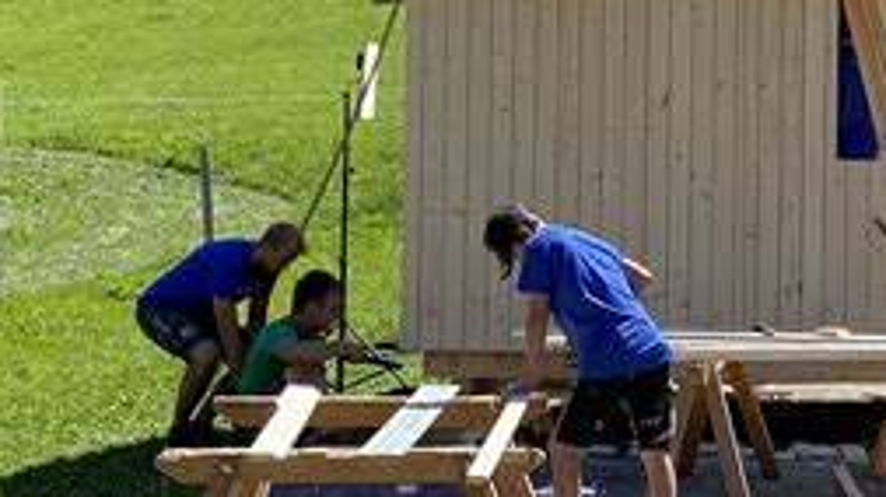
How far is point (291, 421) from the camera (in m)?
8.363
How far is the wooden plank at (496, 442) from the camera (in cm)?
801.6
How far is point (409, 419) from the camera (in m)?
8.656
